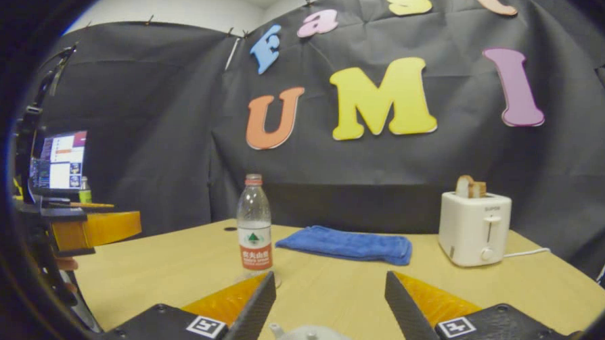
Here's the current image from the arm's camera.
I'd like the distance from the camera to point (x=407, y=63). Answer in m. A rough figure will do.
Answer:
0.57 metres
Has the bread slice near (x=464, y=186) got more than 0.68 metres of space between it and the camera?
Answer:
no
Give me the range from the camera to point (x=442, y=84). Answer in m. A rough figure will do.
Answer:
0.50 metres
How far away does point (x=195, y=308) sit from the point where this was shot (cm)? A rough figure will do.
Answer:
8 centimetres
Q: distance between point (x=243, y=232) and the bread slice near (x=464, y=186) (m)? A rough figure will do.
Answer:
0.49 metres
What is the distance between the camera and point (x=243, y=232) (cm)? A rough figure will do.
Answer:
35 centimetres
